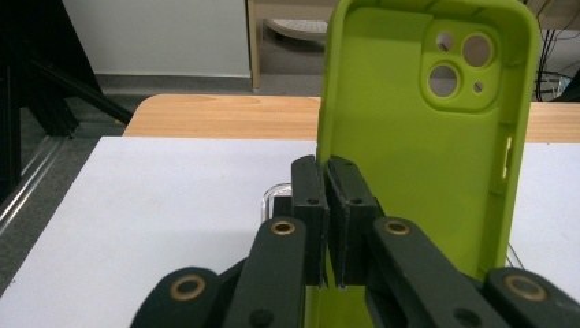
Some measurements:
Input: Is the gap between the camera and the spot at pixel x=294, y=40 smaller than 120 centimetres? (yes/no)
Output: No.
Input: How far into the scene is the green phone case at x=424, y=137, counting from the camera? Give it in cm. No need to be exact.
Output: ~12 centimetres.
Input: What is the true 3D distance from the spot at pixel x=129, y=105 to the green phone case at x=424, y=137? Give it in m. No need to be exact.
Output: ~1.41 metres.
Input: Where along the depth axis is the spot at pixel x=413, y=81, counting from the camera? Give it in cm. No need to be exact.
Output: ~12 centimetres.
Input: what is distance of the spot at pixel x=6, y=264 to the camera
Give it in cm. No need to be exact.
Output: ~84 centimetres.
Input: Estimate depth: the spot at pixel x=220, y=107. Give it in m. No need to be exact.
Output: ~0.32 metres.
